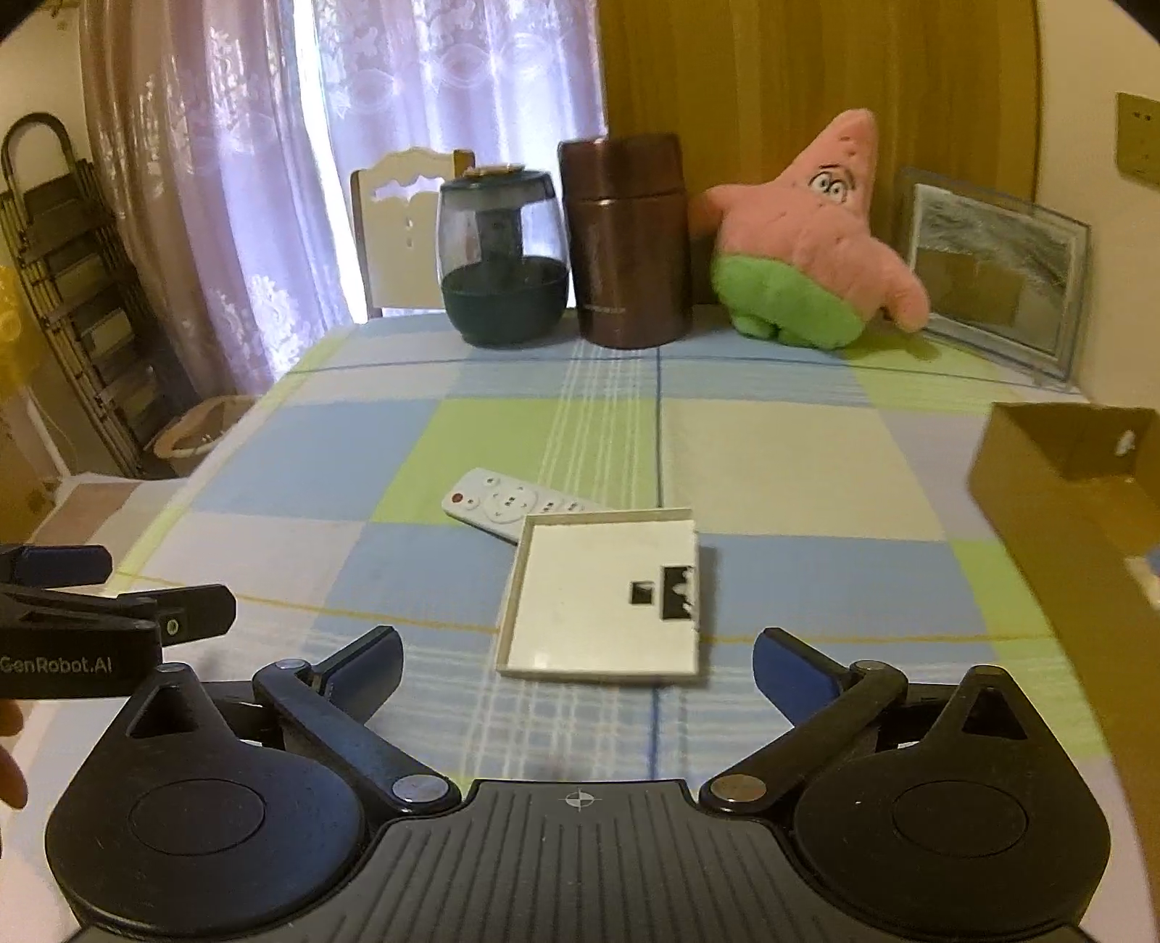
**Set the gripper width for the white tray at (570, 616): how wide is it? A rough figure will do.**
around 9 centimeters

**What distance separates the white tray at (570, 616) from the brown cardboard box at (1037, 469)? A rough figure will do.**
around 26 centimeters

**Estimate how far from the lens the white tray at (570, 616) is. A rough figure will do.**
around 24 centimeters

